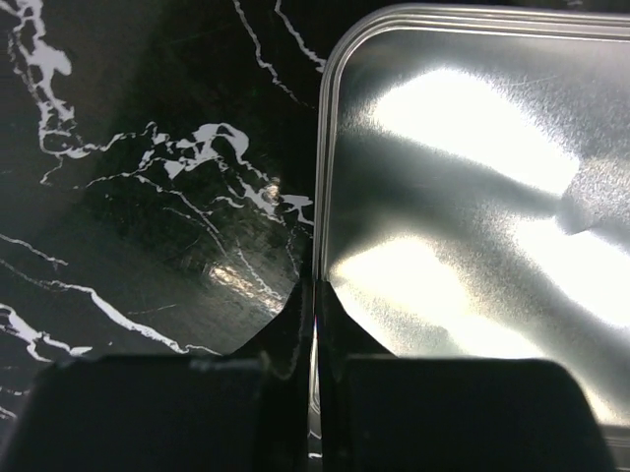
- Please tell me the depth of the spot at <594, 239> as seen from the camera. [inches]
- About 5.3 in.
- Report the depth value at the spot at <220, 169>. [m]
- The spot at <220, 169> sits about 0.130 m away.
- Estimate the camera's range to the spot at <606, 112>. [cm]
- Approximately 11.3 cm.
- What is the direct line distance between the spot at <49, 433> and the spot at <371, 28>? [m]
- I get 0.111 m.
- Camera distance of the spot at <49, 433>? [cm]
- Roughly 3.0 cm from the viewpoint.
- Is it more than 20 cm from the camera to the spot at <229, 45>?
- no
